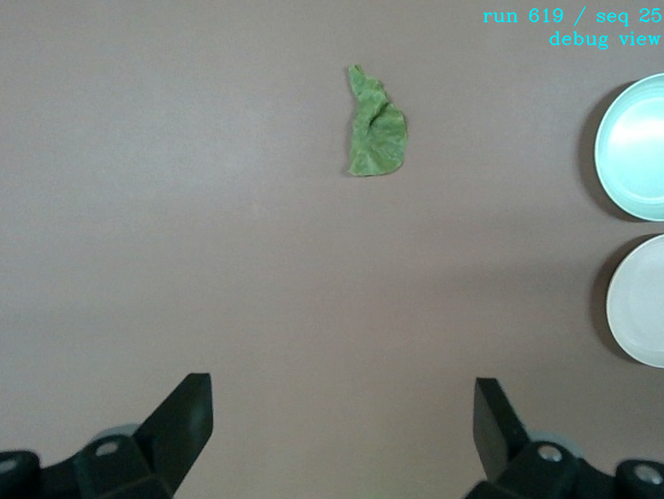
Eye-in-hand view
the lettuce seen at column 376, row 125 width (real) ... 7.1 cm.
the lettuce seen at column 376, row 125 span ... 12.7 cm.
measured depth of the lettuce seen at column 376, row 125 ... 60.4 cm.
